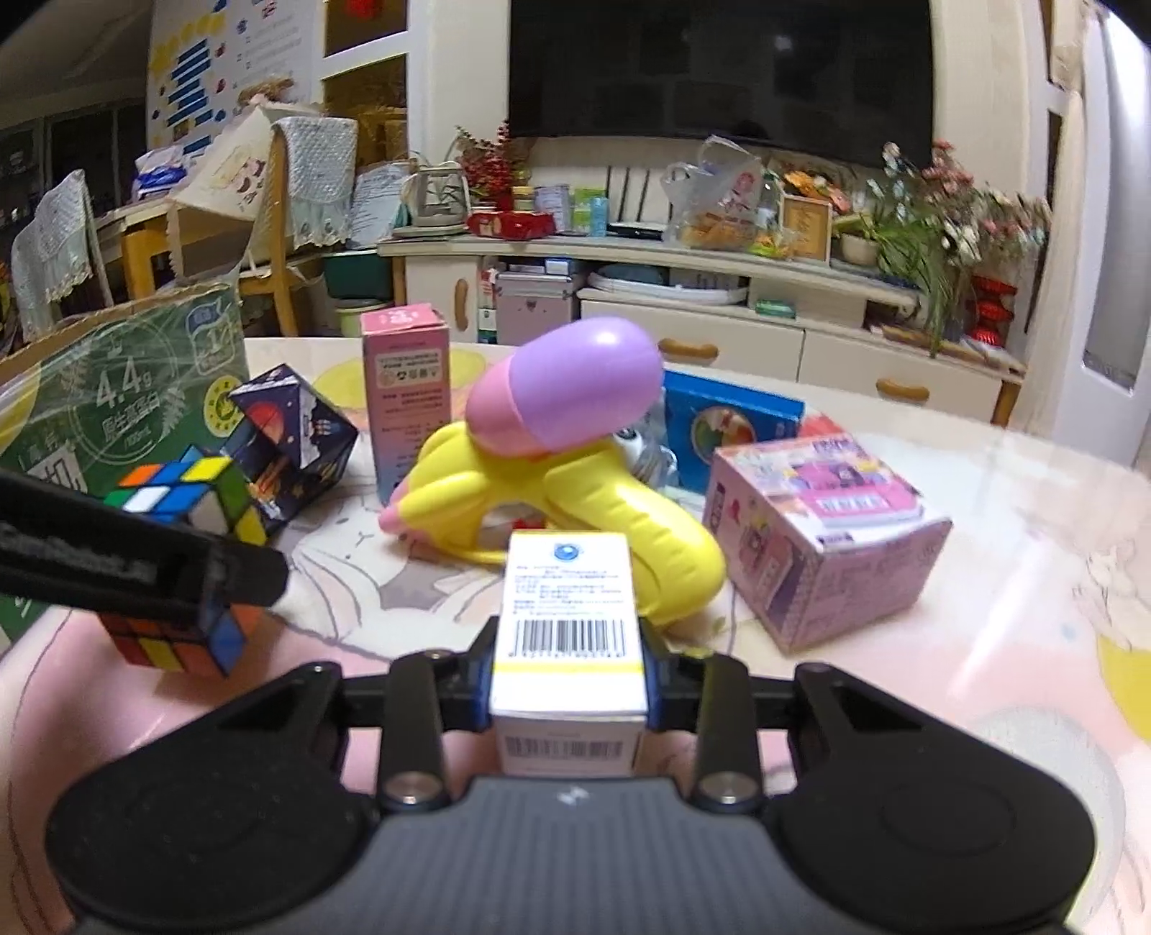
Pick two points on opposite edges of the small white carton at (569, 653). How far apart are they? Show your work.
Real size ~ 2.9 cm
Edge pixels: (494, 653), (642, 653)
Apparent size = 642 - 494 = 148 px
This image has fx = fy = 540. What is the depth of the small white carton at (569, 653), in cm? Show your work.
Distance from the camera = focal length * real size / apparent size = 540 * 2.9 / 148 = 10.6 cm
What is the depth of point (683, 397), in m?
0.229
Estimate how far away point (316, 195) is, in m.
1.246
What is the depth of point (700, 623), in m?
0.182
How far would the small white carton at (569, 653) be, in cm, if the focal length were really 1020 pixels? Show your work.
Distance from the camera = focal length * real size / apparent size = 1020 * 2.9 / 148 = 20.0 cm
